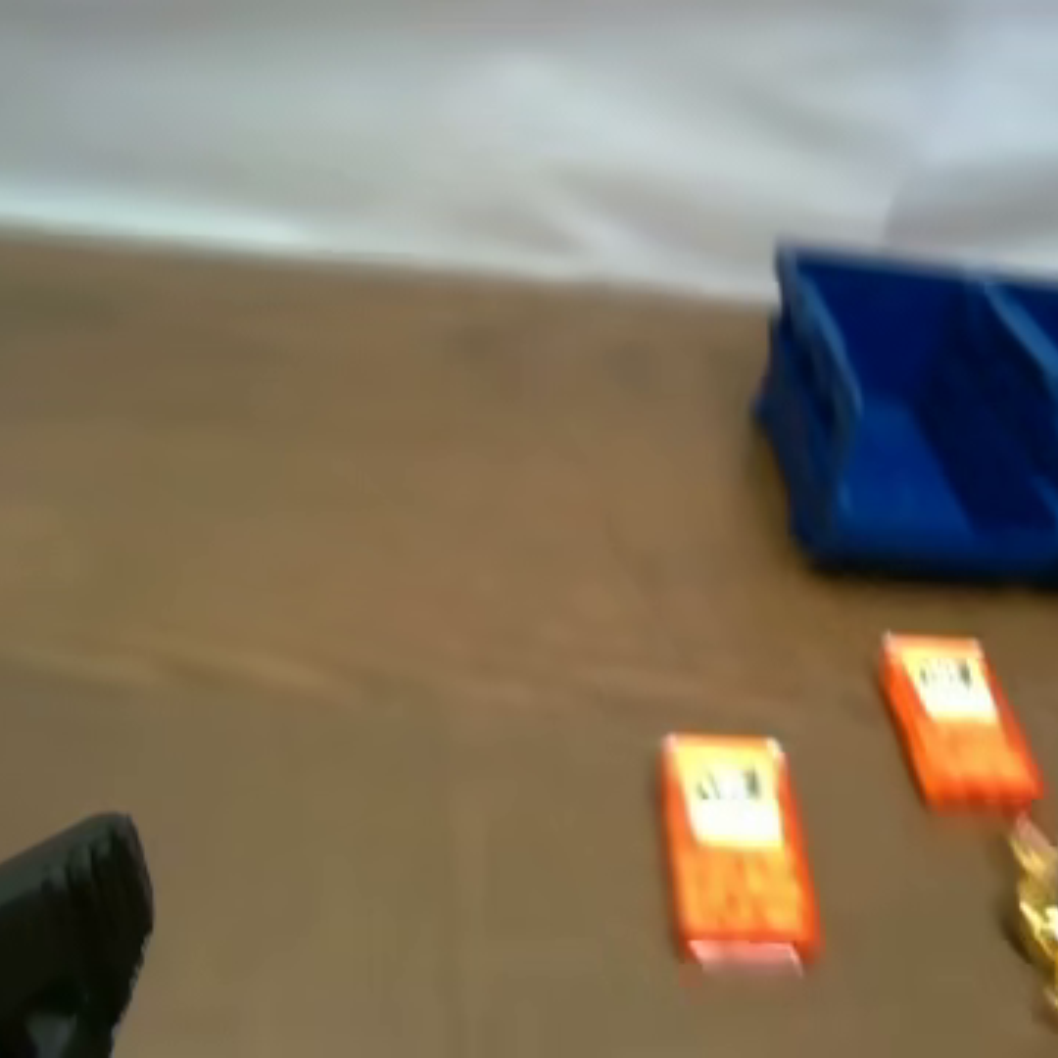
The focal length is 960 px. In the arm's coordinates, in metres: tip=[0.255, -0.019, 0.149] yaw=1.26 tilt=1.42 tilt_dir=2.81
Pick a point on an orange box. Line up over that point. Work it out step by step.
Orange box: at (733, 847)
Spot straight below the gripper: below the picture
Gap right in the picture: about 0.054 m
Gap up in the picture: about 0.113 m
Picture right, in the arm's axes = (cos(yaw), sin(yaw)) = (cos(1.26), sin(1.26)) = (0.306, 0.952)
Picture up, in the arm's axes = (-sin(yaw), cos(yaw)) = (-0.952, 0.306)
Move = gap right * picture right + gap up * picture up = 0.054 * (0.306, 0.952) + 0.113 * (-0.952, 0.306) = (-0.091, 0.086) m
Goal = tip + move = (0.255, -0.019) + (-0.091, 0.086) = (0.164, 0.067) m
Distance to move = sqrt((-0.091)^2 + 0.086^2) = 0.125 m
Lined up already (within 0.02 m)? 0.125 >= 0.02, so no
